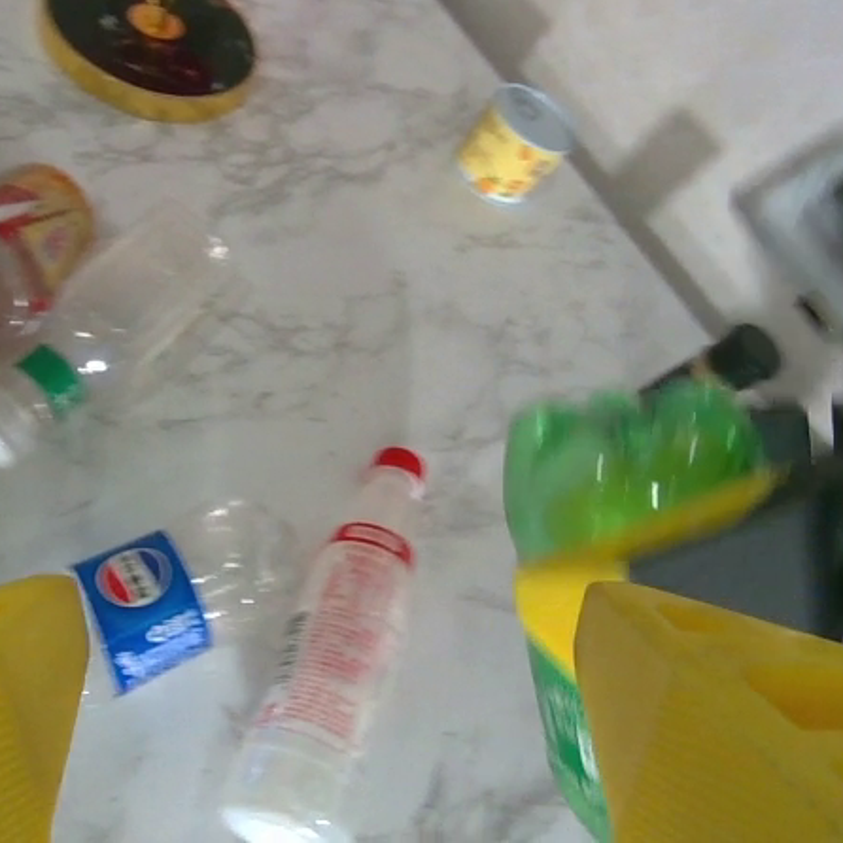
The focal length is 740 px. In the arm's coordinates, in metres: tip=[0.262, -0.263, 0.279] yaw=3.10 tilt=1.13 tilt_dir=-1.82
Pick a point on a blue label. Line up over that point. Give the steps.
Blue label: pixel (148, 598)
Where the gripper would land: (73, 776)
Offset right in the picture ≈ 0.011 m
Offset up in the picture ≈ 0.059 m
Picture right, in the arm's axes = (cos(yaw), sin(yaw)) = (cos(3.10), sin(3.10)) = (-0.999, 0.042)
Picture up, in the arm's axes = (-sin(yaw), cos(yaw)) = (-0.042, -0.999)
Move = offset right × picture right + offset up × picture up = 0.011 × (-0.999, 0.042) + 0.059 × (-0.042, -0.999) = (-0.013, -0.058) m
Goal = tip + move = (0.262, -0.263) + (-0.013, -0.058) = (0.249, -0.321) m
Distance to move = √((-0.013)² + (-0.058)²) = 0.059 m
Lined up already (within 0.02 m)? 0.059 ≥ 0.02, so no
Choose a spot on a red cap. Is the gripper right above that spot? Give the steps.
Red cap: pixel (399, 462)
Where the gripper would land: (73, 776)
Offset right in the picture ≈ 0.142 m
Offset up in the picture ≈ 0.161 m
Picture right, in the arm's axes = (cos(yaw), sin(yaw)) = (cos(3.10), sin(3.10)) = (-0.999, 0.042)
Picture up, in the arm's axes = (-sin(yaw), cos(yaw)) = (-0.042, -0.999)
Move = offset right × picture right + offset up × picture up = 0.142 × (-0.999, 0.042) + 0.161 × (-0.042, -0.999) = (-0.149, -0.155) m
Goal = tip + move = (0.262, -0.263) + (-0.149, -0.155) = (0.113, -0.418) m
Distance to move = √((-0.149)² + (-0.155)²) = 0.215 m
Lined up (within 0.02 m)? 0.215 ≥ 0.02, so no
